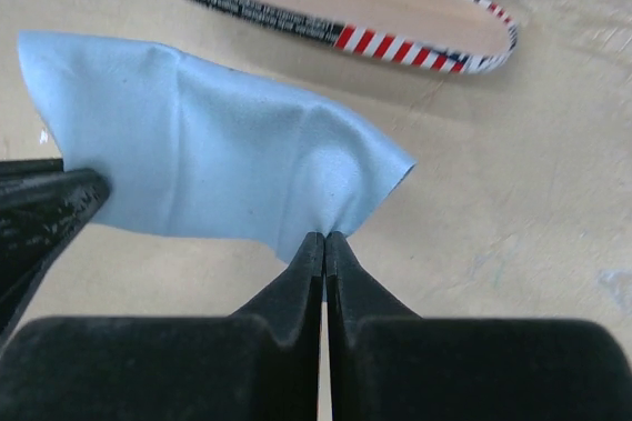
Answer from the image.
### how wide would u say the light-blue cloth is
A) 6.2 cm B) 3.0 cm
A) 6.2 cm

### How long is the light-blue cloth, measured along its longest visible side?
A) 11.3 cm B) 21.9 cm
A) 11.3 cm

